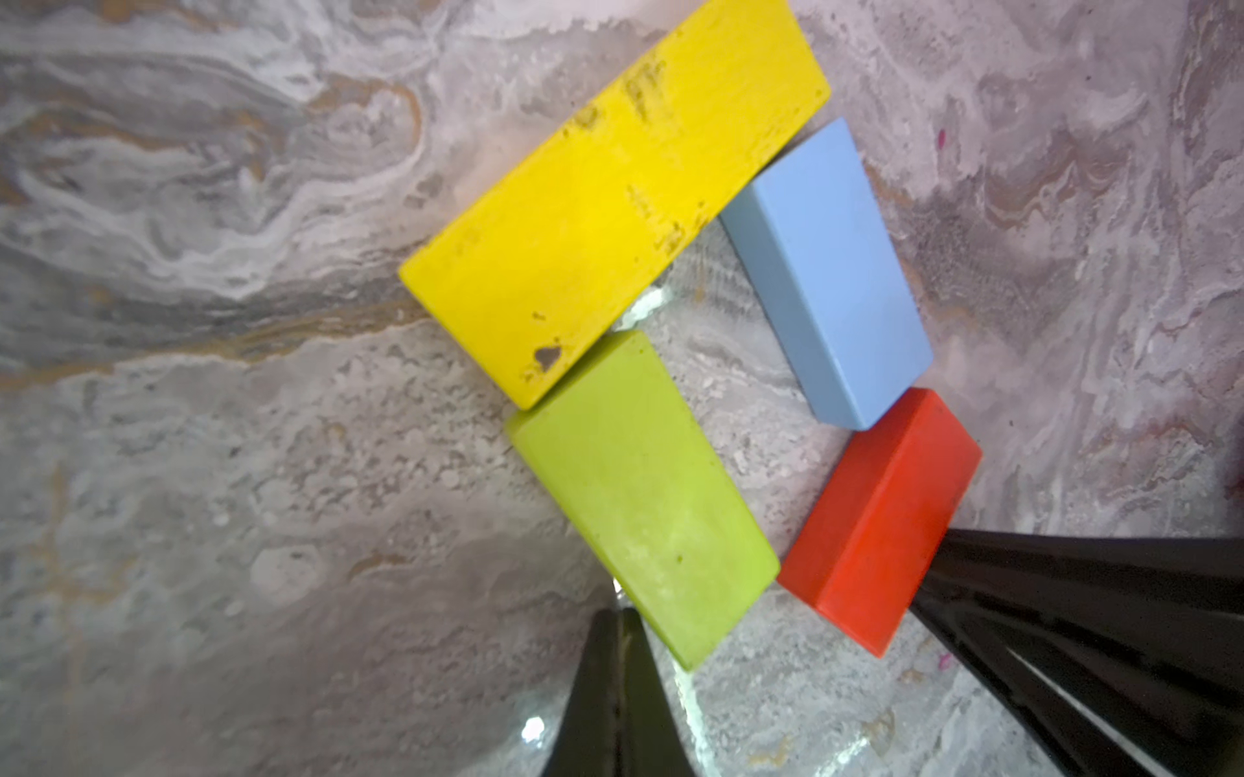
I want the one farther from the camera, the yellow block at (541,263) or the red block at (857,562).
The red block

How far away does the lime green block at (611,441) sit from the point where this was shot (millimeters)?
Roughly 79 mm

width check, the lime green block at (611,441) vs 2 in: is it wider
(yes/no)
No

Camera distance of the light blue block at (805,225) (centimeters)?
Roughly 9 cm

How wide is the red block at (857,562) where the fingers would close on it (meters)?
Roughly 0.03 m

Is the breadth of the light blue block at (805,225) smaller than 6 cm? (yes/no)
Yes

